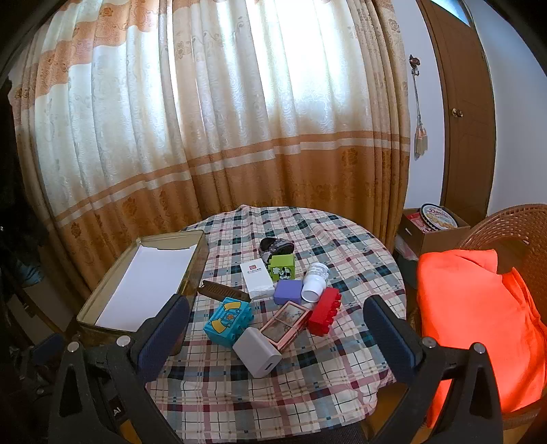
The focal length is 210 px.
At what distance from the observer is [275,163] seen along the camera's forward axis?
697mm

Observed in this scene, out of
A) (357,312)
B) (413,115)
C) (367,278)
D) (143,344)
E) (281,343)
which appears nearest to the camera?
(143,344)

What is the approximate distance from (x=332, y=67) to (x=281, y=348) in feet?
3.008

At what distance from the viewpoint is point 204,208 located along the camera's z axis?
0.781 metres

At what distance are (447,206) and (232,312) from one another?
1504 millimetres

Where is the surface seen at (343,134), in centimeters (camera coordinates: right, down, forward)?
(28.2, -42.6, 77.8)

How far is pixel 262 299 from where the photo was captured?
12.59 inches

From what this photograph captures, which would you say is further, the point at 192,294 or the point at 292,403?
the point at 192,294

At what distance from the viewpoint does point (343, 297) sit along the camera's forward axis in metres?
0.289

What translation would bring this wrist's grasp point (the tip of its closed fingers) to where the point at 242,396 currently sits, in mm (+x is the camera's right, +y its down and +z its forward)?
(-36, 136, 45)

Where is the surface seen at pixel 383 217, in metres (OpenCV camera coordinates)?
(0.496, -0.084, 0.880)

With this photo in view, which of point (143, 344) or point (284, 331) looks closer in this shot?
point (143, 344)

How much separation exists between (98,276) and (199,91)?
3.387ft

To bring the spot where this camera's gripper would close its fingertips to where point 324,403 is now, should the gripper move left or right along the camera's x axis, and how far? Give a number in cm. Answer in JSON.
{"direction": "right", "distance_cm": 4.7}

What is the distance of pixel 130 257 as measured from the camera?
41.0cm

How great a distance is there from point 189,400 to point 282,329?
0.148 metres

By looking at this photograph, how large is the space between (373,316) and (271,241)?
320 millimetres

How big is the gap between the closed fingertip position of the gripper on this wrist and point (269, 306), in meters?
0.190

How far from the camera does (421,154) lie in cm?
90.9

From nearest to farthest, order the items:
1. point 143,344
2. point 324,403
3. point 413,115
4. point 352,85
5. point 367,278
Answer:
point 143,344 < point 324,403 < point 367,278 < point 352,85 < point 413,115

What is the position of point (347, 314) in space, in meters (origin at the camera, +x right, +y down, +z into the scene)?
(0.097, 0.107, 0.260)

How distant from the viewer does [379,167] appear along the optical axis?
0.765 meters

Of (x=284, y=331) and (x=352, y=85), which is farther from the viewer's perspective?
(x=352, y=85)

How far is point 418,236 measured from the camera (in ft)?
2.733

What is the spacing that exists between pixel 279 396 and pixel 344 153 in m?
0.881

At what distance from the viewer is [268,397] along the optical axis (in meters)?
0.172

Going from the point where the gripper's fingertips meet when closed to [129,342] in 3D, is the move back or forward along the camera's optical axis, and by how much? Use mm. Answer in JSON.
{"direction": "back", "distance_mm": 70}
